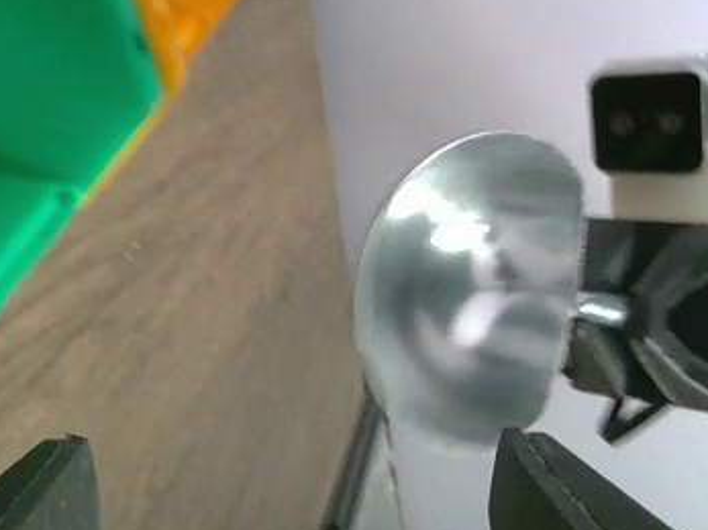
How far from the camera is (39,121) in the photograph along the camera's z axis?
207mm

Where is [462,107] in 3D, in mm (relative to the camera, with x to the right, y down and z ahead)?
(92, -136, 686)

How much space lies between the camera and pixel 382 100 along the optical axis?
27.43 inches

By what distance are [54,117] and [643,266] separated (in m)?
0.216

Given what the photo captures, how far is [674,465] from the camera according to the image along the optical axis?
2.579ft

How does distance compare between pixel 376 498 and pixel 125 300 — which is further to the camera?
pixel 376 498

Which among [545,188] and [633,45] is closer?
[545,188]

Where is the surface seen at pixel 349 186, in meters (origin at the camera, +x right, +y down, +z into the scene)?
(-0.005, -0.073, 0.740)

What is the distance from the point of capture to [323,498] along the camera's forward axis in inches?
24.89

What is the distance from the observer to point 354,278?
735mm

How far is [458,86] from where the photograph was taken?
2.226 feet

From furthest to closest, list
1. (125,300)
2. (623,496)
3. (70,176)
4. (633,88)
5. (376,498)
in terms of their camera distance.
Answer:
(376,498)
(125,300)
(633,88)
(70,176)
(623,496)

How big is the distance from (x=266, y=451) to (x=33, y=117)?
341 millimetres

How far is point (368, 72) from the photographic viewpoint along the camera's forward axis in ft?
2.256

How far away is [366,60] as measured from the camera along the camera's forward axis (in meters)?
0.683

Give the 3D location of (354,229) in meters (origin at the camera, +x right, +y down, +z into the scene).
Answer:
(-0.001, -0.034, 0.746)

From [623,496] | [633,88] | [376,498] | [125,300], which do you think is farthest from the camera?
[376,498]

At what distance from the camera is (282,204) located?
0.546 m

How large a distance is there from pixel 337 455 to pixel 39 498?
616 mm

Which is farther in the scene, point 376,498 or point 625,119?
point 376,498

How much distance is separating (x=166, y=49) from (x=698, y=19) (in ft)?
1.764

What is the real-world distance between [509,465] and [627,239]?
231 mm

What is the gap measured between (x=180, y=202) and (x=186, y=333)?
0.065 metres
